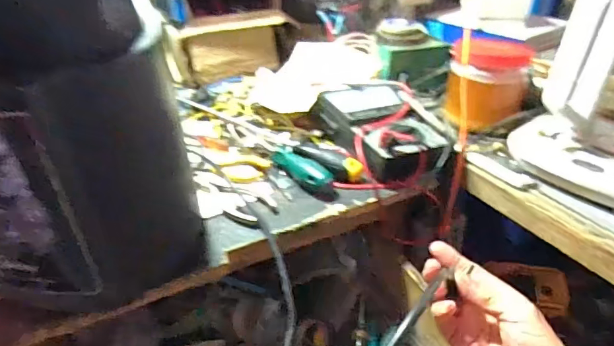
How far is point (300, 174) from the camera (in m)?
0.501
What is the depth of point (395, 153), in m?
0.530
